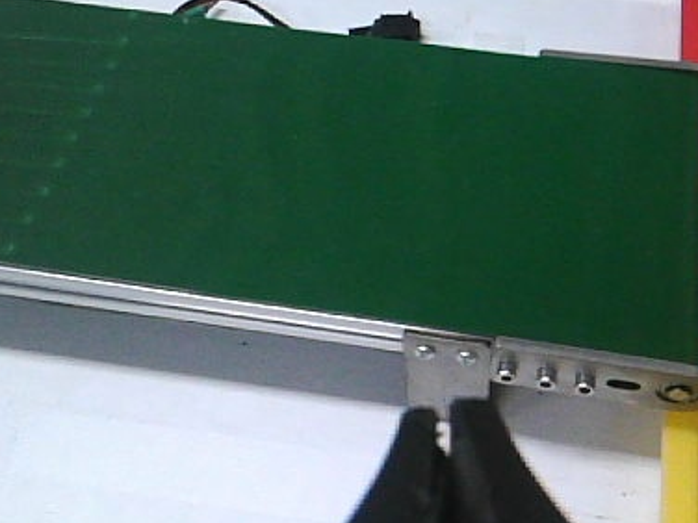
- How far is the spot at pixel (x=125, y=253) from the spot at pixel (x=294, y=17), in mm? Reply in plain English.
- Straight-line distance, the spot at pixel (x=125, y=253) to the spot at pixel (x=294, y=17): 230mm.
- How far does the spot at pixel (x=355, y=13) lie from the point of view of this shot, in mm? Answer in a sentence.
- The spot at pixel (x=355, y=13) appears at a camera distance of 534mm.
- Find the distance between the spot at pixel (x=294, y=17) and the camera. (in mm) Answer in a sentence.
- The z-distance from the camera to the spot at pixel (x=294, y=17) is 536mm.
